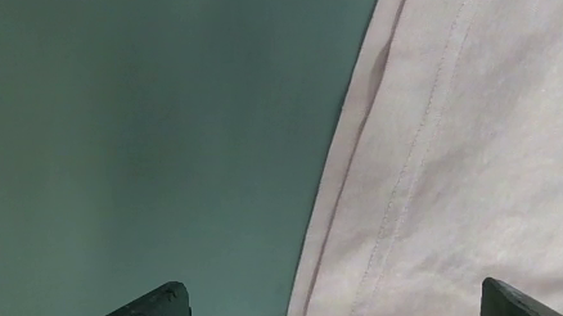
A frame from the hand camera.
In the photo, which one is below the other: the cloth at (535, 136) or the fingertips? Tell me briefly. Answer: The fingertips appear below the cloth at (535, 136) in the photo.
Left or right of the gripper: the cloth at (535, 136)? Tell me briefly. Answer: I'd say right.
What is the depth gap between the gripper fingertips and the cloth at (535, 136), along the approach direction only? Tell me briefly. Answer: About 7.1 centimetres.
